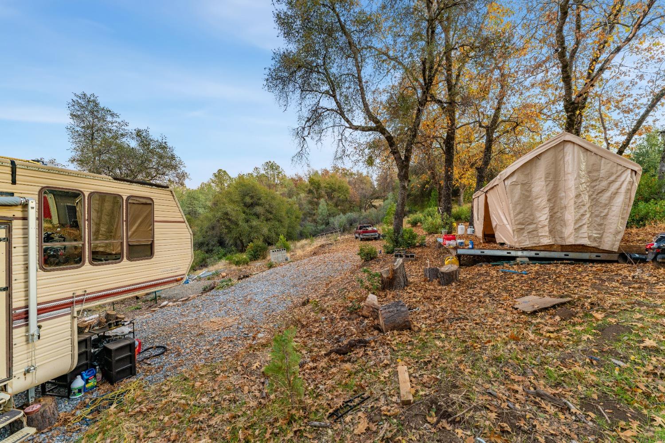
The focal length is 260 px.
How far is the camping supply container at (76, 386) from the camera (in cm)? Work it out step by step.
Edge pixels: (78, 374), (76, 398)
True span: about 33.3 cm
Span in the image = sqrt((78 - 76)^2 + (398 - 374)^2) = 24 px
Distance from the camera = focal length * true span / span in the image = 260 * 33.3 / 24 = 360.8 cm
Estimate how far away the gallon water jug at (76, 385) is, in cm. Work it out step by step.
Edge pixels: (78, 374), (76, 398)
True span: about 33.3 cm
Span in the image = sqrt((78 - 76)^2 + (398 - 374)^2) = 24 px
Distance from the camera = focal length * true span / span in the image = 260 * 33.3 / 24 = 360.8 cm
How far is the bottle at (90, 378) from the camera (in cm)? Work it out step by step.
Edge pixels: (88, 368), (88, 391)
True span: about 34.6 cm
Span in the image = 391 - 368 = 23 px
Distance from the camera = focal length * true span / span in the image = 260 * 34.6 / 23 = 391.1 cm
